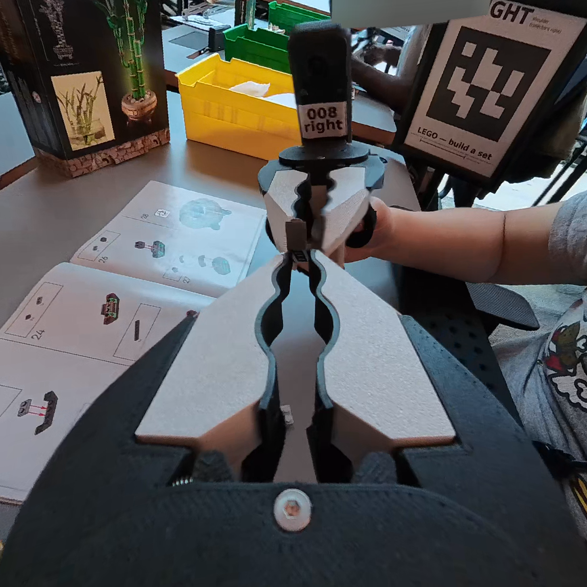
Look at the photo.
What is the Euclidean distance between the spot at (89, 429) and the spot at (106, 145), in cm? Just the number. -> 50.9
Range to the spot at (585, 321), in cm? Just the number. -> 28.9
depth of the spot at (106, 145)
(in cm) Just the number. -> 46.0
How far is the spot at (153, 178) from me, looking through this camera, in cm? Just the number. -> 48.3
whether the spot at (478, 219) is farther from the viewer than the spot at (178, 387)
Write 1 for yes and 0 for no. -> 1
